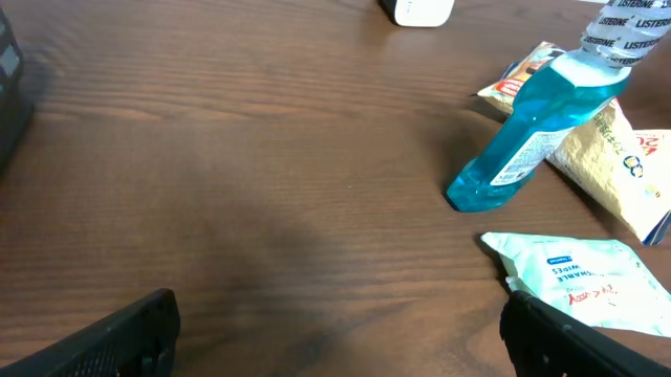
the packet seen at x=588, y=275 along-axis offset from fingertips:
10.7 centimeters
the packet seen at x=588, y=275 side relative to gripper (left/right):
right
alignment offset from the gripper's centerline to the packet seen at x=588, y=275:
16.9 centimeters to the right; 7.9 centimeters down
